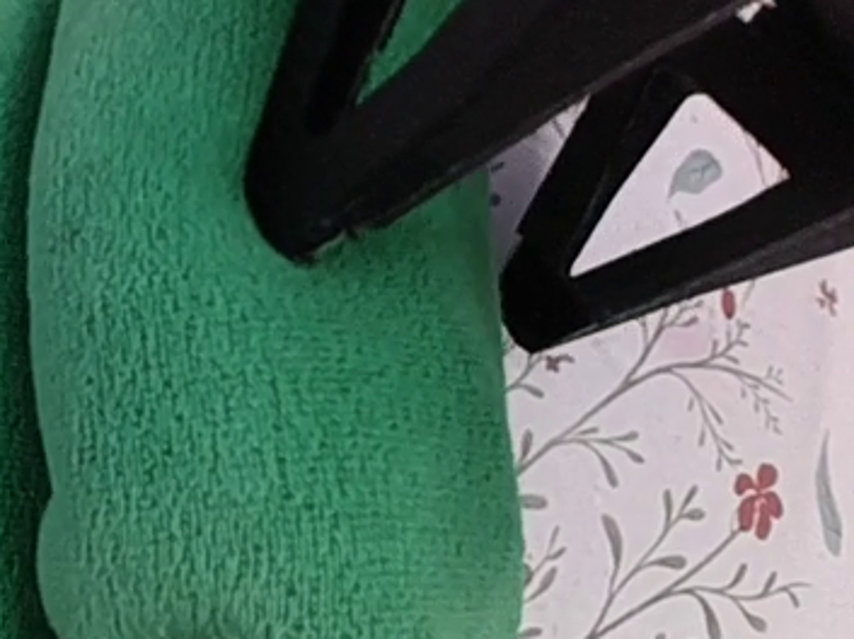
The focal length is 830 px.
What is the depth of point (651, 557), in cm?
15.2
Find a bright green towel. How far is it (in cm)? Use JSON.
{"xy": [281, 514], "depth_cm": 8.3}
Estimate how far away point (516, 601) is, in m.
0.096
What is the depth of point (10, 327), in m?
0.118
